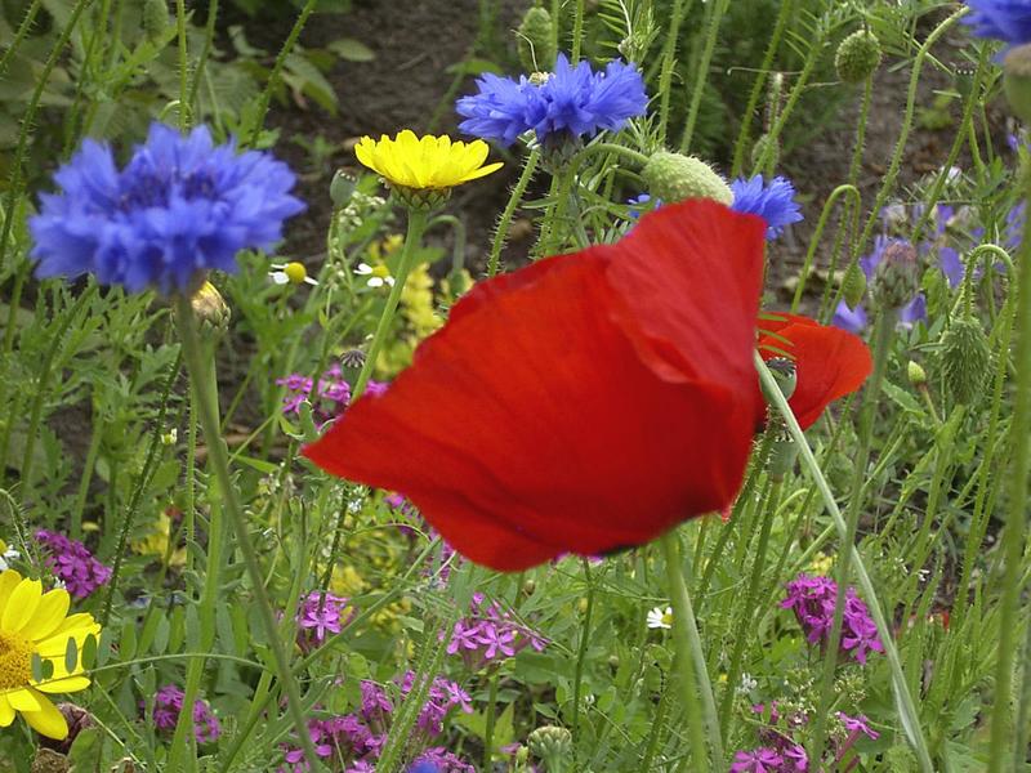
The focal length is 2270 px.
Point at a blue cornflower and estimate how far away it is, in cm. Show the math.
Location: (161, 211)
Edge pixels: (32, 235), (293, 186)
Size in pixels = sqrt((293 - 32)^2 + (235 - 186)^2) = 266 px
Real size ≈ 4.3 cm
Distance = focal length * real size / size in pixels = 2270 * 4.3 / 266 = 36.7 cm
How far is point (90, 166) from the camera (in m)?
0.37
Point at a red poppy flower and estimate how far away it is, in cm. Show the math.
Location: (575, 397)
Edge pixels: (378, 486), (761, 281)
Size in pixels = sqrt((761 - 378)^2 + (486 - 281)^2) = 434 px
Real size ≈ 7.3 cm
Distance = focal length * real size / size in pixels = 2270 * 7.3 / 434 = 38.2 cm
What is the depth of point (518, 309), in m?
0.38
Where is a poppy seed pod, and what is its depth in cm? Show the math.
Location: (965, 360)
Edge pixels: (965, 317), (965, 403)
Size in pixels = 403 - 317 = 86 px
Real size ≈ 2.0 cm
Distance = focal length * real size / size in pixels = 2270 * 2.0 / 86 = 52.8 cm
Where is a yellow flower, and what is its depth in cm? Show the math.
Location: (425, 160)
Edge pixels: (355, 153), (500, 166)
Size in pixels = sqrt((500 - 355)^2 + (166 - 153)^2) = 146 px
Real size ≈ 3.7 cm
Distance = focal length * real size / size in pixels = 2270 * 3.7 / 146 = 57.5 cm
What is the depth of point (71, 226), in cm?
36.1
